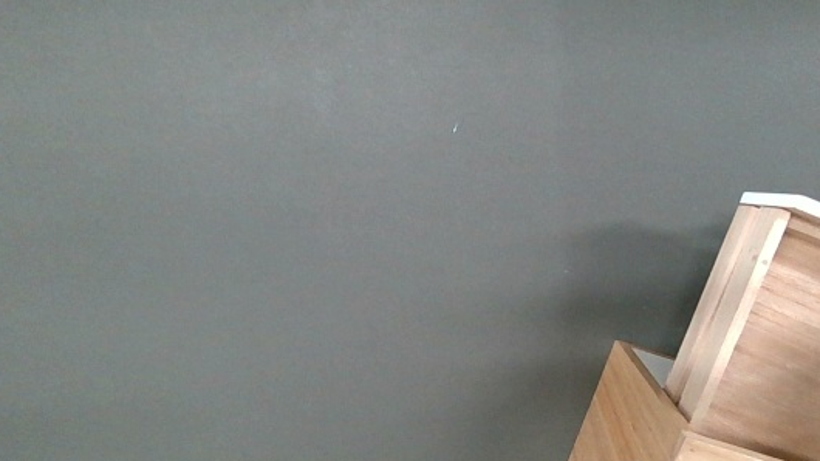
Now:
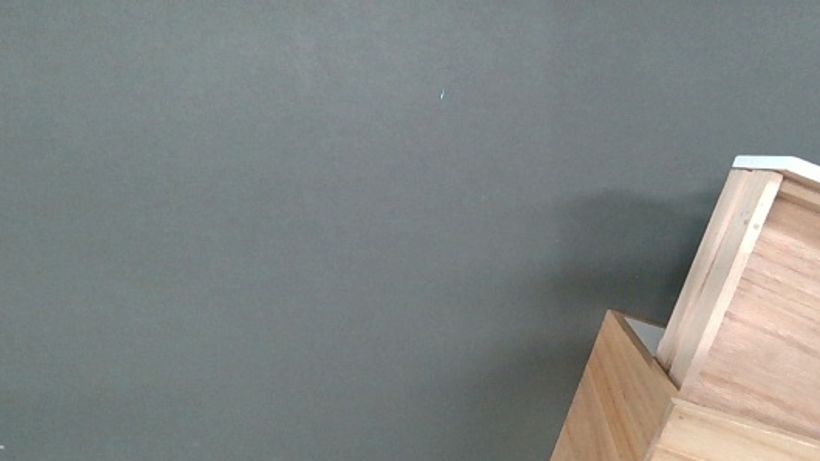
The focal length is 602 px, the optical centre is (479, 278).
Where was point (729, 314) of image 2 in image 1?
[738, 347]
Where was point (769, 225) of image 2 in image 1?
[777, 260]
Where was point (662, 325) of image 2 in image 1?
[671, 356]
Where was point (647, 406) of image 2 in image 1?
[657, 437]
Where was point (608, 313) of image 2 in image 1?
[616, 343]
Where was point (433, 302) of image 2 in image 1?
[443, 331]
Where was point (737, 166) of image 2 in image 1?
[745, 202]
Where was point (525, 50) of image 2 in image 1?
[536, 86]
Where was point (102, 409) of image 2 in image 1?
[111, 433]
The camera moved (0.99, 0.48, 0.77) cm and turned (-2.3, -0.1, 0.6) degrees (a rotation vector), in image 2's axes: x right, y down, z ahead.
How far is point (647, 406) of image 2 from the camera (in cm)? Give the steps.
In image 1: (657, 437)
Lens distortion: small
With the camera's turn undone = (657, 437) rotated by (2.3, 0.1, -0.6) degrees = (658, 410)
Disparity in x = 658 - 647 = 11 px
Pixels from centre = 658 - 479 = 179 px
Depth = (focal length * move right - pixels from centre * move ahead) / disparity = (602 * 0.99 - 179 * 0.77) / 11 = (595.98 - 137.83) / 11 = 458.15 / 11 = 41.6 cm
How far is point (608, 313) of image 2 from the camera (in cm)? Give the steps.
In image 1: (616, 343)
Lens distortion: small
With the camera's turn undone = (616, 343) rotated by (2.3, 0.1, -0.6) degrees = (617, 317)
Disparity in x = 617 - 608 = 9 px, too small to triangulate
Depth by eye ~ 57.8 cm
